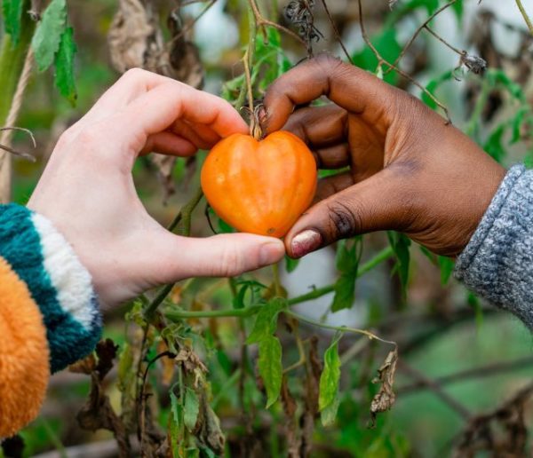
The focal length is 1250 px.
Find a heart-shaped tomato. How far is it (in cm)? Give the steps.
Location: (259, 182)
Edge pixels: (202, 182), (315, 181)
Size in the image = √((315 − 202)² + (182 − 181)²) = 113 px
True size ≈ 6.2 cm
Distance = focal length × true size / size in the image = 1250 × 6.2 / 113 = 68.6 cm
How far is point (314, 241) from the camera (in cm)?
68.7
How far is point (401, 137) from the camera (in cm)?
73.1
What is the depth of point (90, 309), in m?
0.66
